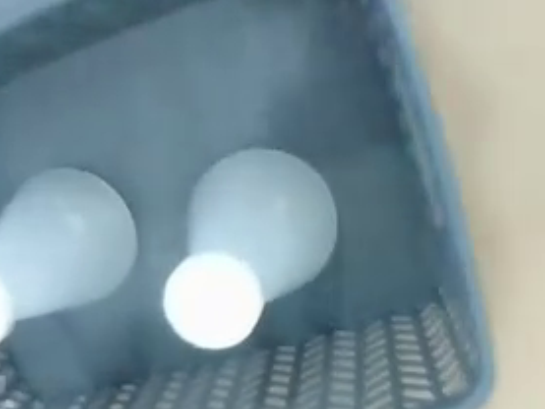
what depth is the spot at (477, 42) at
roughly 381 millimetres

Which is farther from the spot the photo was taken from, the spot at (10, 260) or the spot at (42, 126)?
the spot at (42, 126)

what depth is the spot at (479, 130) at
roughly 390 millimetres

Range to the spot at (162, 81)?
roughly 400 millimetres

